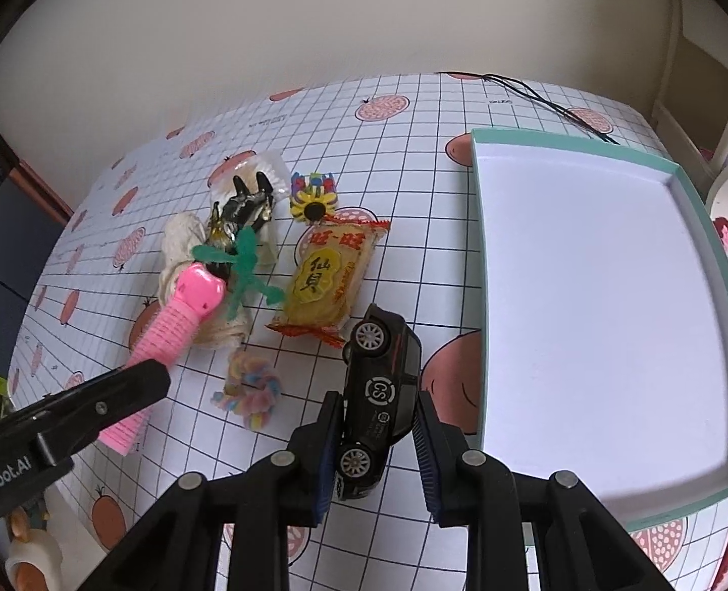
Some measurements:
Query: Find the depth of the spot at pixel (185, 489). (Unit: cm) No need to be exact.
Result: 6 cm
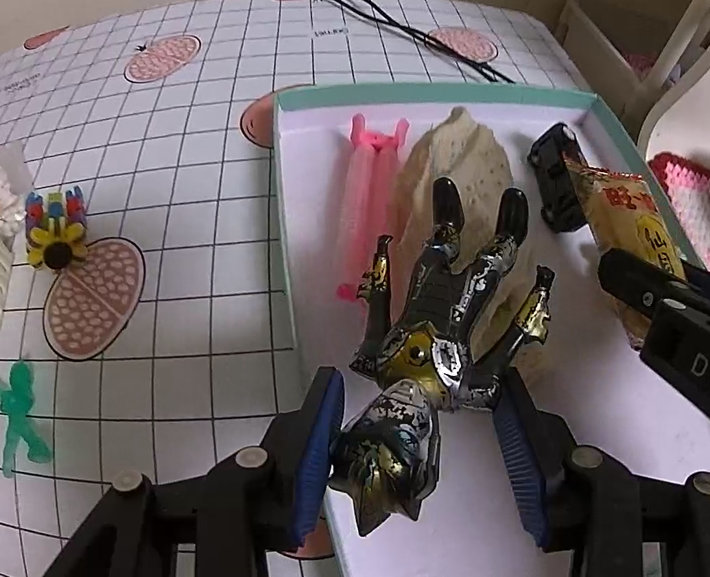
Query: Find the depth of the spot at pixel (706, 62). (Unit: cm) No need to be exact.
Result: 19 cm
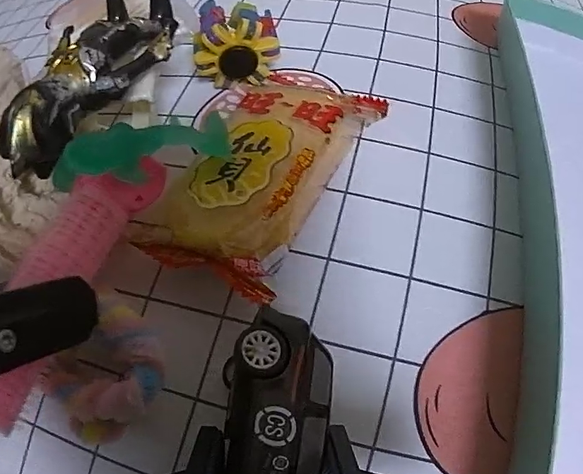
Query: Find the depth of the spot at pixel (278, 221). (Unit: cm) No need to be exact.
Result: 13 cm
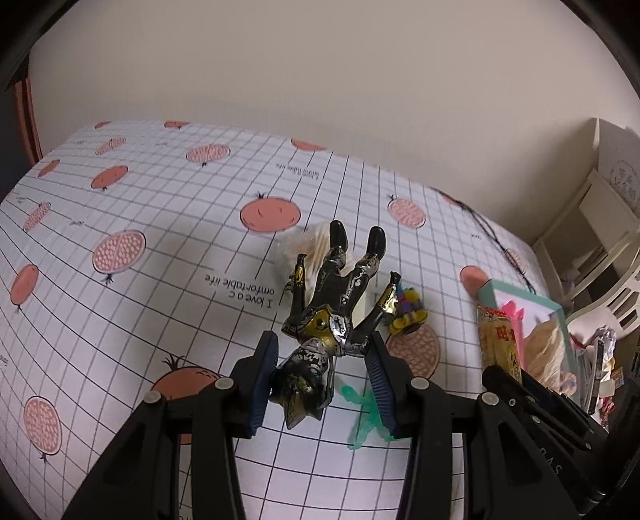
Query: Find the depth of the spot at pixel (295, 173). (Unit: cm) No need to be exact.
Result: 34 cm
